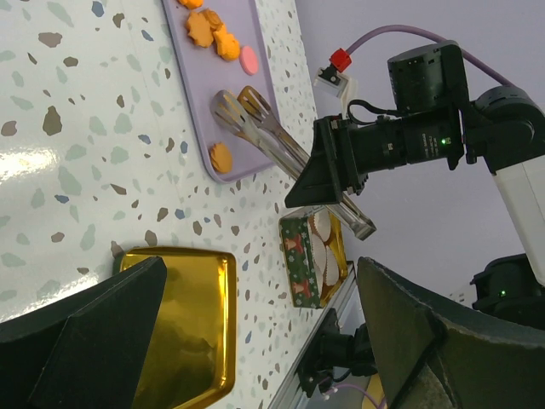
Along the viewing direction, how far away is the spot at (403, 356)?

0.096 m

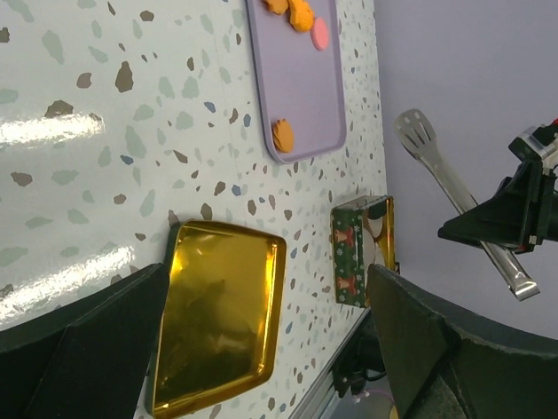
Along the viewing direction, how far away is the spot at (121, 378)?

0.104 m

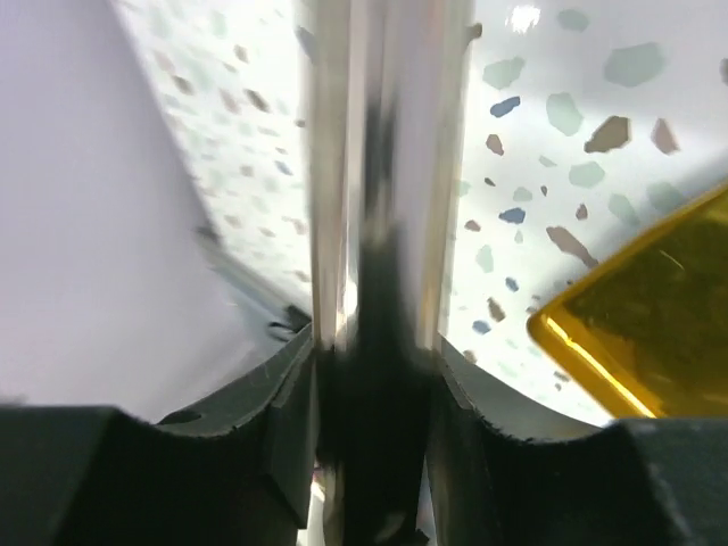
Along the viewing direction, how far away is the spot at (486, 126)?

0.210 m

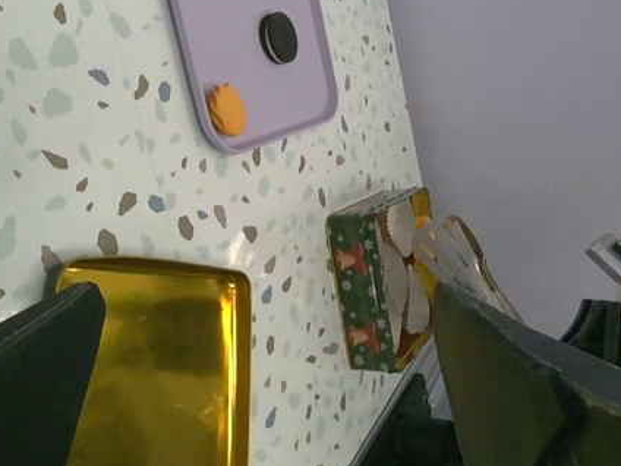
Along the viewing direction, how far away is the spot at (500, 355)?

0.103 m

